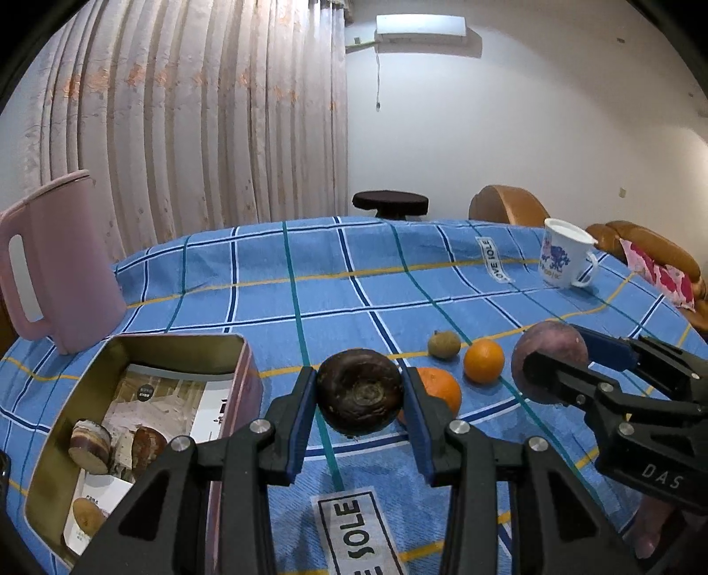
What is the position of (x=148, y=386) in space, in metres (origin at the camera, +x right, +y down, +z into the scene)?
(-0.185, 0.073, 0.181)

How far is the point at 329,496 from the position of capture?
0.416 feet

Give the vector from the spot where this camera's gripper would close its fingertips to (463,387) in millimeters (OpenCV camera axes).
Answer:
(87, 32, 71)

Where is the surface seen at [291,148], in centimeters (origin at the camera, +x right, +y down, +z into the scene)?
(-43.1, -103.0, 154.8)

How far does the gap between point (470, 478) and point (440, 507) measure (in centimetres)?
9.8

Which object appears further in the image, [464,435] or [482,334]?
[482,334]

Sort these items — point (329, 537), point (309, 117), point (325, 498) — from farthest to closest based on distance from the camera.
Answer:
1. point (309, 117)
2. point (325, 498)
3. point (329, 537)

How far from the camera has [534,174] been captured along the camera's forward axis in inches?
74.94

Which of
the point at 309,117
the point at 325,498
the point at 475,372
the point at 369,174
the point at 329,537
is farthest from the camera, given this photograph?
the point at 369,174

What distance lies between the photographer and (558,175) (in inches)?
71.53

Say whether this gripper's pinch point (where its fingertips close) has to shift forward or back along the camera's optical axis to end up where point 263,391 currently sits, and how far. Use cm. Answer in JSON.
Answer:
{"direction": "forward", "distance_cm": 6.6}

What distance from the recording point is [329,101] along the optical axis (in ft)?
5.821

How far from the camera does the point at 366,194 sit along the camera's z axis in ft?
6.842

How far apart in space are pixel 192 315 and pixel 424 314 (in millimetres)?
270

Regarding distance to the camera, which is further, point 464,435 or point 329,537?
point 329,537

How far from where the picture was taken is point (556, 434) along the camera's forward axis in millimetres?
149

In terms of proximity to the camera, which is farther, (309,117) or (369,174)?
(369,174)

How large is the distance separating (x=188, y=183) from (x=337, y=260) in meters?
1.021

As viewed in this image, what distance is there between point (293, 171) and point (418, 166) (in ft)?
4.079

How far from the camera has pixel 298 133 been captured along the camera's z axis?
157.8 centimetres

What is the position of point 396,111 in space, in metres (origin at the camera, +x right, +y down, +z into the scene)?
(0.368, -1.783, 2.024)

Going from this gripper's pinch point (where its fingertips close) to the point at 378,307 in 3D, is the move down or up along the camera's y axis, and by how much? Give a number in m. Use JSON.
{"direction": "up", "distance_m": 0.032}

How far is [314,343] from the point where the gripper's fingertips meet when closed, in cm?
12.2

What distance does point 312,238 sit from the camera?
36.8 cm

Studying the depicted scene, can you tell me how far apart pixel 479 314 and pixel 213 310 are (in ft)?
1.027

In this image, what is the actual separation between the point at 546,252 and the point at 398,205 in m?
1.706

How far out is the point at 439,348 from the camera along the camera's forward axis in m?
0.226
